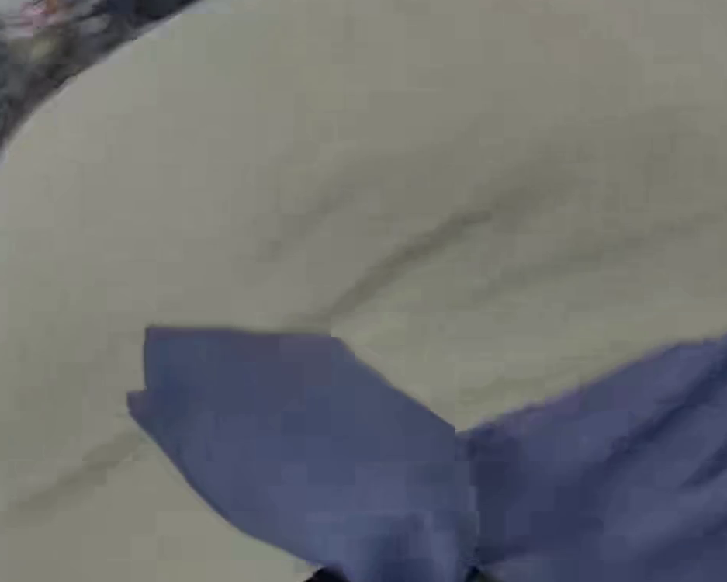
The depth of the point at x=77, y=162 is 0.571m.
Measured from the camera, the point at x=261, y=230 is 0.331m away.
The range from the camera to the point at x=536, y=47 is 0.396m.
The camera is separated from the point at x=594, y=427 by 0.143m.
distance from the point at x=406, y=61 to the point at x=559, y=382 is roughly 0.374m
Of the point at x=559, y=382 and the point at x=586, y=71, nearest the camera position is the point at x=559, y=382.
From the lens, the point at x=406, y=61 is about 0.431m away.
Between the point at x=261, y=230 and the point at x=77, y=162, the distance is 0.456m.
